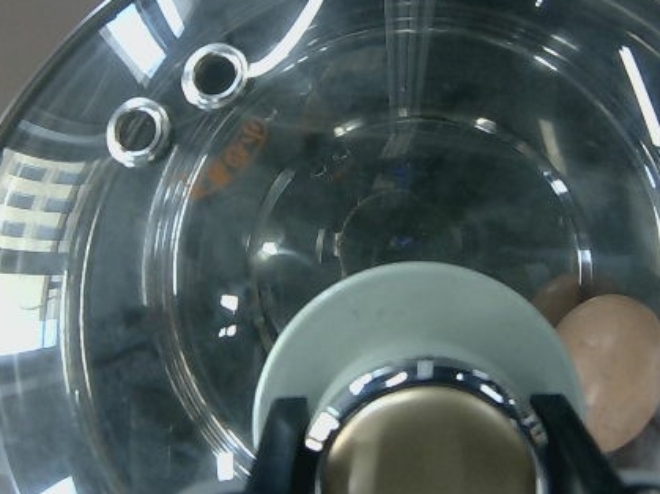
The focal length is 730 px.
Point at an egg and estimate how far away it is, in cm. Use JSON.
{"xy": [613, 334], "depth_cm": 25.5}
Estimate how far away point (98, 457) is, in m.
0.212
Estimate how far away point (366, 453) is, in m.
0.129
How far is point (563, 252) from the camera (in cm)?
26.3
